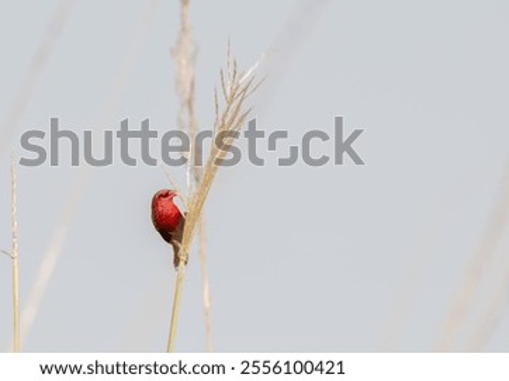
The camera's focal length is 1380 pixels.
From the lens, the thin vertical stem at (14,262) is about 1.560 m away.
